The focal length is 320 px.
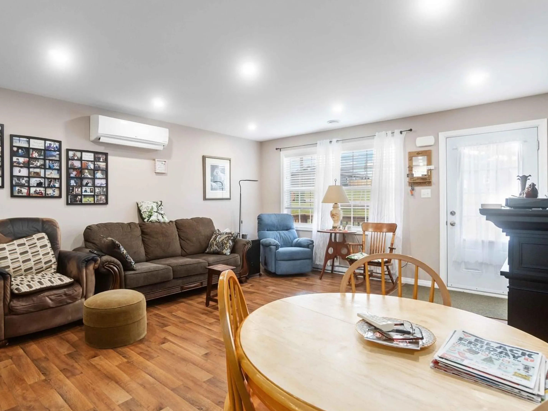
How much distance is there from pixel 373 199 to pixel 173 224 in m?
3.07

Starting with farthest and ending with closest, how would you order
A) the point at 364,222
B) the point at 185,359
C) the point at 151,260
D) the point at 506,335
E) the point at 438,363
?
the point at 364,222, the point at 151,260, the point at 185,359, the point at 506,335, the point at 438,363

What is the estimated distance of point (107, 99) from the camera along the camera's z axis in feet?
11.9

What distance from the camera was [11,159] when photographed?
123 inches

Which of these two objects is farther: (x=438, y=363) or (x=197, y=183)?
(x=197, y=183)

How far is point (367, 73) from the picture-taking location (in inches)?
126

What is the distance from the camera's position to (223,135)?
5612mm

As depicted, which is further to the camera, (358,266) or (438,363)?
(358,266)

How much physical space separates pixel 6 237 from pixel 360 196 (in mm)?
4776

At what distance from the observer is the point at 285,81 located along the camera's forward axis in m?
3.30

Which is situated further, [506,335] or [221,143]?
[221,143]

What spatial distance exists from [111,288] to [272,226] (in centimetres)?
296

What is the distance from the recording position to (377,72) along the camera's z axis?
10.5ft

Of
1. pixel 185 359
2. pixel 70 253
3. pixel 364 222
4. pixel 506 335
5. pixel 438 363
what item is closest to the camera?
pixel 438 363

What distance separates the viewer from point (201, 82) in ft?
10.6

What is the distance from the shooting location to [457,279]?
455cm

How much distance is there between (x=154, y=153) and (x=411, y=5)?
3578 mm

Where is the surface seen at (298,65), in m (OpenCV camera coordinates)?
(0.21, -1.27, 2.93)

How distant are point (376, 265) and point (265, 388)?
442cm

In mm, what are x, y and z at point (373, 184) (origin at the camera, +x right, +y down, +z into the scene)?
(1490, -317, 5057)

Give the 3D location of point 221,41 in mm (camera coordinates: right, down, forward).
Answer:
(-419, -1273, 2438)

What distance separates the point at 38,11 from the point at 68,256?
220 centimetres

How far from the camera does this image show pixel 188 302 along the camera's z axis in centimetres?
378
